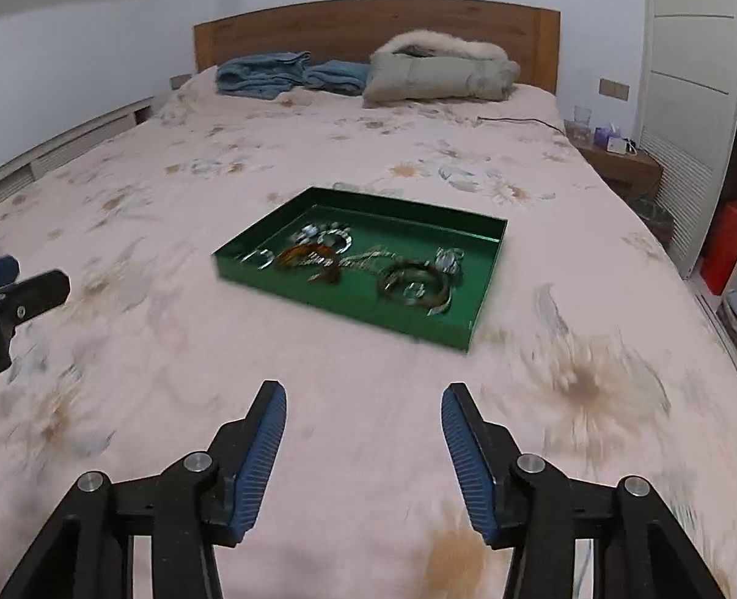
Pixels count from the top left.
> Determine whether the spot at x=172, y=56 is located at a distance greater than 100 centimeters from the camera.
yes
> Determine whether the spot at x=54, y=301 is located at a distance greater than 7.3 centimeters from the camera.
yes
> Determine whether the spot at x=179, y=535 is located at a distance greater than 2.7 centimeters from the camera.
yes
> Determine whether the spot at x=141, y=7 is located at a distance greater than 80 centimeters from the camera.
yes
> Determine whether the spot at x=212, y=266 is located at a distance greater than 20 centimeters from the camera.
yes
